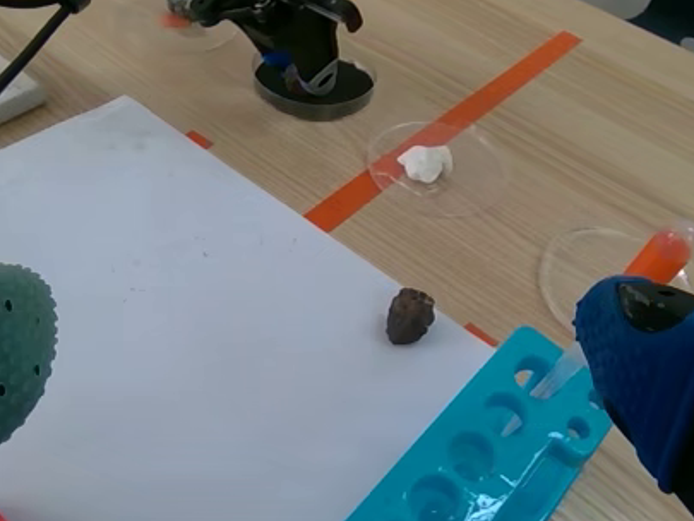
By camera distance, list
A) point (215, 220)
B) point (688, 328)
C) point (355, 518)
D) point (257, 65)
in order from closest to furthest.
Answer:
point (688, 328)
point (355, 518)
point (215, 220)
point (257, 65)

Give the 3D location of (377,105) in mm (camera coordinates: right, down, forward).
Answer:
(22, -110, 480)

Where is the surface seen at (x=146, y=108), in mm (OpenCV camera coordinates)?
(-132, -100, 454)

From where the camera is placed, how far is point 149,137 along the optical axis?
43.4cm

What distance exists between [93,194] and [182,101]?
0.101m

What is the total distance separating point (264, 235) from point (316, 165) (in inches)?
2.72

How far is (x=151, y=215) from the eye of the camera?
0.390m

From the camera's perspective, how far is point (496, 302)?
0.370 m

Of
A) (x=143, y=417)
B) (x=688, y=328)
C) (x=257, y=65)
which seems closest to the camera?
(x=688, y=328)

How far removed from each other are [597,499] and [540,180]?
218mm

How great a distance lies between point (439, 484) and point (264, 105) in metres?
0.317

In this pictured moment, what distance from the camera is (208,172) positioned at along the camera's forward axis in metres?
0.418

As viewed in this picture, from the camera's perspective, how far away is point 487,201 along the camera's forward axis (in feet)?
1.391

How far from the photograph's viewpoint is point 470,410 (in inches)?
9.54

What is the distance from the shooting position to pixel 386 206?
1.352 feet

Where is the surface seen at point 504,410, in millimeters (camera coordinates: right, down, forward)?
(59, 56, 246)

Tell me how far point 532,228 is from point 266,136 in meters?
0.181

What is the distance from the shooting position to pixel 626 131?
488mm

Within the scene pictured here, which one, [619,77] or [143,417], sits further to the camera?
[619,77]

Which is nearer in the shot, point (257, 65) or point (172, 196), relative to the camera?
point (172, 196)

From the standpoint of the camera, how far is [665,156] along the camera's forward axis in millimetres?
471

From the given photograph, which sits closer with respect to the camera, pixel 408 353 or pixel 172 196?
pixel 408 353

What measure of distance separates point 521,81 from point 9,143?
0.361m
